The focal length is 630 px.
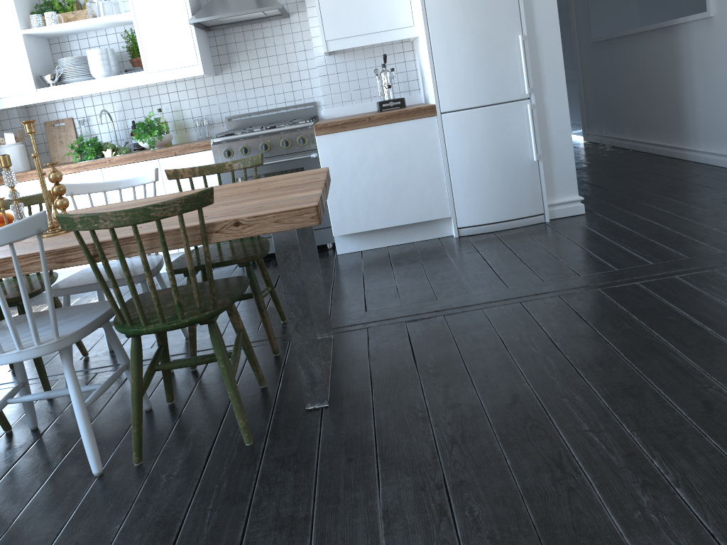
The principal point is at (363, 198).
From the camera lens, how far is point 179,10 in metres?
4.27

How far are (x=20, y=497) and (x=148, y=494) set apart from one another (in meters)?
0.43

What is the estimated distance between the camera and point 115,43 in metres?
4.66

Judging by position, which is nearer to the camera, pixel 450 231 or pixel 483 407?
pixel 483 407

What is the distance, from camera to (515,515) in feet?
4.78

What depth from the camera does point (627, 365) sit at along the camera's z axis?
6.77 feet

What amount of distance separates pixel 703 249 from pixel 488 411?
5.77ft

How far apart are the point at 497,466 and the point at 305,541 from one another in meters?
0.53

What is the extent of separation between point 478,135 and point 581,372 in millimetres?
2132

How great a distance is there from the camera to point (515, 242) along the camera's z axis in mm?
3744

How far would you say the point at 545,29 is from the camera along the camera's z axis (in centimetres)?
396

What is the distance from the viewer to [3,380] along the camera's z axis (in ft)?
9.45

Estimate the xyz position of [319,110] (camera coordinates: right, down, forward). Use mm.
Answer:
(-333, -670, 4774)

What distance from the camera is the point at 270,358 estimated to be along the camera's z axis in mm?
2631

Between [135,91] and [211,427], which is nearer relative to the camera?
[211,427]

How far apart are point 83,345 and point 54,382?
0.27 metres

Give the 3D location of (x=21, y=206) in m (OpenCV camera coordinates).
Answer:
(-1.30, 0.03, 2.37)

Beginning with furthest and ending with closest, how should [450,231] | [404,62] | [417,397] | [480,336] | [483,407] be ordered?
[404,62], [450,231], [480,336], [417,397], [483,407]

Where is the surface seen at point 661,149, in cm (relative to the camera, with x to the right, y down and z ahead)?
(276, -45, 579)

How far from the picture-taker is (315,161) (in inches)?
165

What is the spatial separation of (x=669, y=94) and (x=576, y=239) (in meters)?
2.69

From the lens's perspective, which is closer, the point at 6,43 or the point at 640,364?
the point at 640,364

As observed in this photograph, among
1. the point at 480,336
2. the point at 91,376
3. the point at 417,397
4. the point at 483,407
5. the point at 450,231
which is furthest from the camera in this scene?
the point at 450,231
